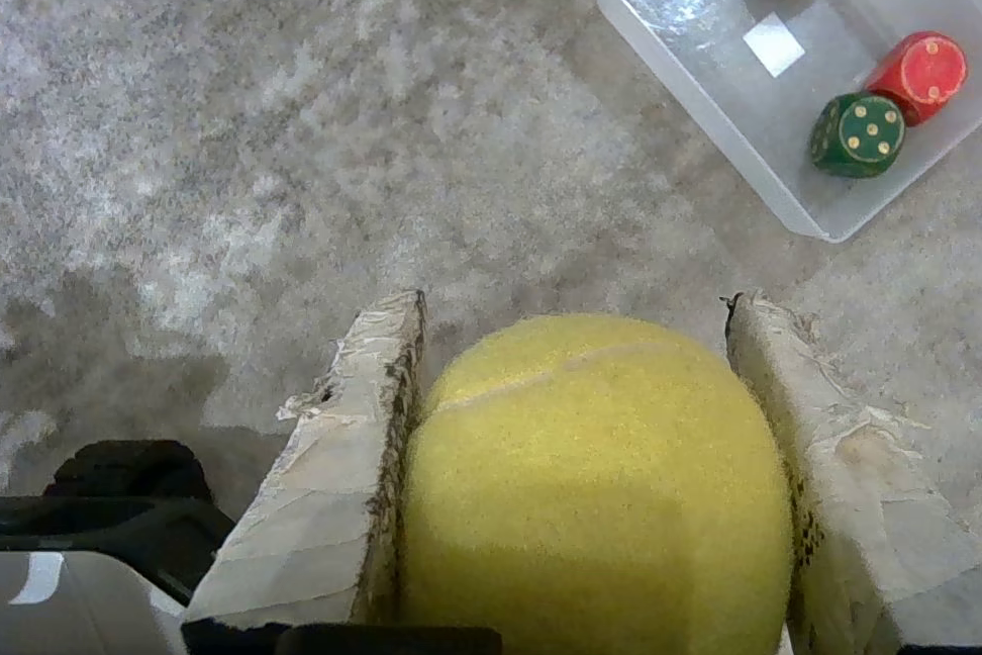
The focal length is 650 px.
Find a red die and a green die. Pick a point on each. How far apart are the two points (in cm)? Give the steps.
Red die: at (918, 76), depth ≈ 45.1 cm
Green die: at (856, 142), depth ≈ 45.7 cm
Difference in the image plane ≈ 6.1 cm
Depth difference = 45.7 - 45.1 = 0.6 cm
Total distance = √(difference in the image plane² + depth difference²) = √(6.1² + 0.6²) = 6.1 cm
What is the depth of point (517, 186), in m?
0.52
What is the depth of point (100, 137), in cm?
53.7
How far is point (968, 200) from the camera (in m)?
0.51
